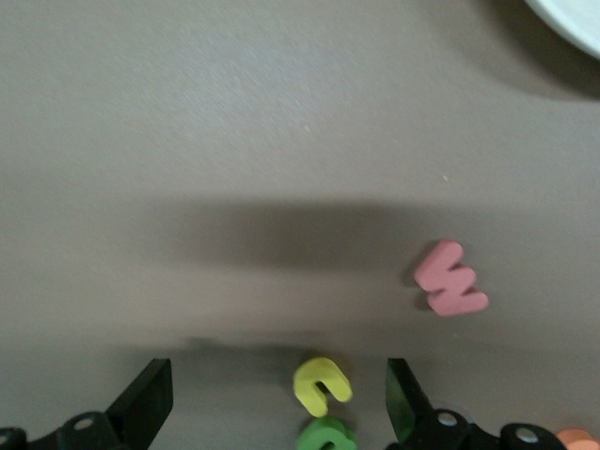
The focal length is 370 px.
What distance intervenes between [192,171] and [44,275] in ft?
0.280

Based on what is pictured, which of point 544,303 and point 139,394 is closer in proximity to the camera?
point 139,394

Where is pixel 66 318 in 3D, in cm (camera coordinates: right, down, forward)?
(-11.1, 4.5, 17.2)

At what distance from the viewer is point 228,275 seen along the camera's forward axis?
0.555 feet

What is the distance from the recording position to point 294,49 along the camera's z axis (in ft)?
0.497

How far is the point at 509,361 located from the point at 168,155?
0.627 feet

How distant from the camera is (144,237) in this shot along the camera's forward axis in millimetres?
165

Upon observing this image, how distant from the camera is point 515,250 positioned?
169mm

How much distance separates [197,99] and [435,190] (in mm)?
111

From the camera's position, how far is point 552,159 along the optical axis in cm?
16.1

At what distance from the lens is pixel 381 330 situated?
6.92 inches

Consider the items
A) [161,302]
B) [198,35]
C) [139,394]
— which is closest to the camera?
[139,394]

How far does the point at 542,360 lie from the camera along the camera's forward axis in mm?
180

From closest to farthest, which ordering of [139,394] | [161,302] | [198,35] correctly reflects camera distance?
[139,394]
[198,35]
[161,302]

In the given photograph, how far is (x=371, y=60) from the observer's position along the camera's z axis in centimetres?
15.3

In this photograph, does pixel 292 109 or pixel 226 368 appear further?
pixel 226 368

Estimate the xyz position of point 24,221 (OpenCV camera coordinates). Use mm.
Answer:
(-123, -2, 163)

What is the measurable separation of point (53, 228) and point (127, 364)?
0.240 ft

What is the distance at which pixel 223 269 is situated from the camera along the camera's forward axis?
0.169 metres

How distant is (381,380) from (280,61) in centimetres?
15.7

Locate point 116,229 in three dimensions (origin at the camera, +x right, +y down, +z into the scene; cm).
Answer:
(-8.3, 0.2, 16.4)

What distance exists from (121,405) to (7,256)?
0.334 ft
